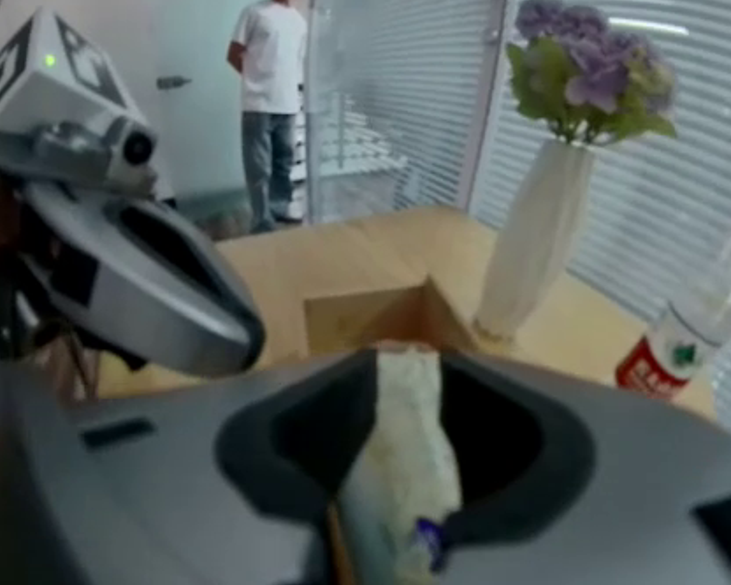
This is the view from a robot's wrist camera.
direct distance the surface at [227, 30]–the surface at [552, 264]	228.4 cm
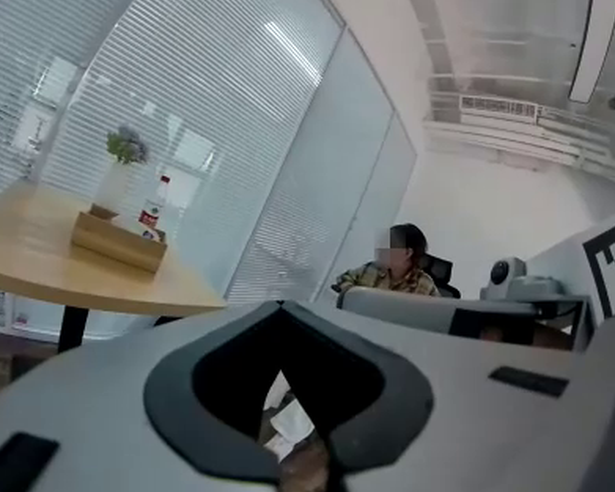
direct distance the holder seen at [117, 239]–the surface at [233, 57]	93.3 cm
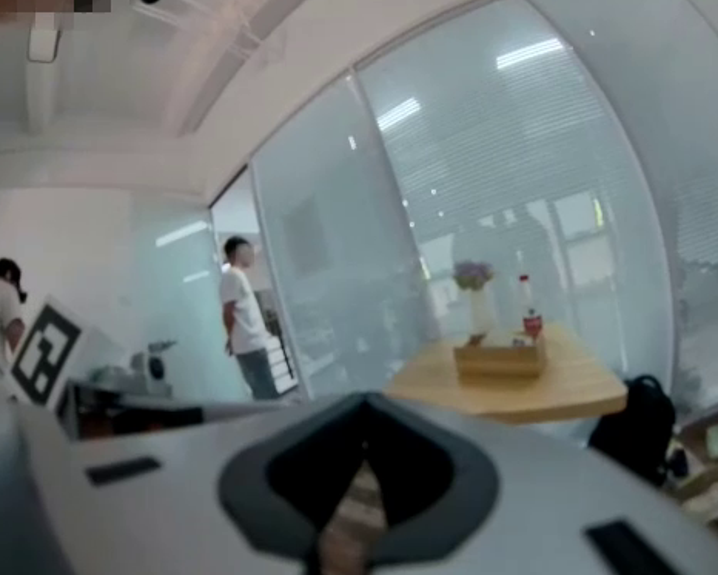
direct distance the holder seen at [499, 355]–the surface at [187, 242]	255.2 cm
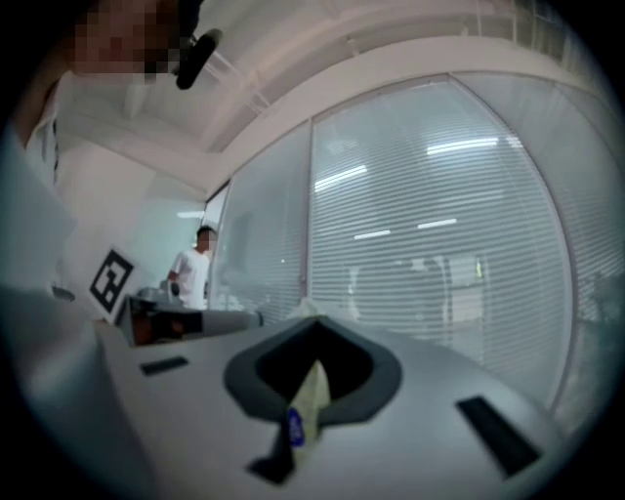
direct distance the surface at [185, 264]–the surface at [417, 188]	172.0 cm
